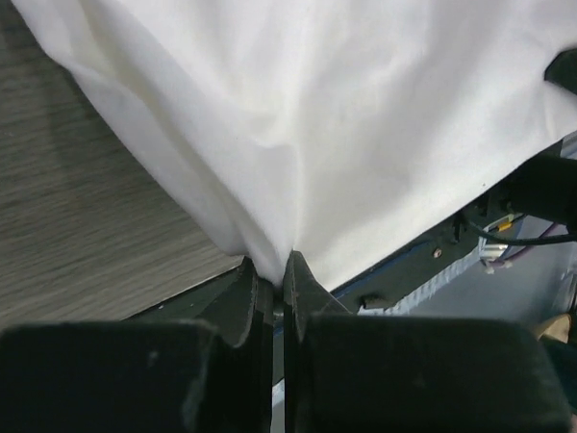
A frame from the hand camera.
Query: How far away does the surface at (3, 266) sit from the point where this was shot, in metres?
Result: 0.149m
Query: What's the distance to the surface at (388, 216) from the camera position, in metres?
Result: 0.165m
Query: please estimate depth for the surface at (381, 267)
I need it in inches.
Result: 11.8in
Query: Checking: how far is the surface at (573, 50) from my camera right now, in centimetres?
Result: 17.1cm
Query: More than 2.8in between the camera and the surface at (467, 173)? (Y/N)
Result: Y
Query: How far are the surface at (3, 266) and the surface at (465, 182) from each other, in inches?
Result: 7.9in
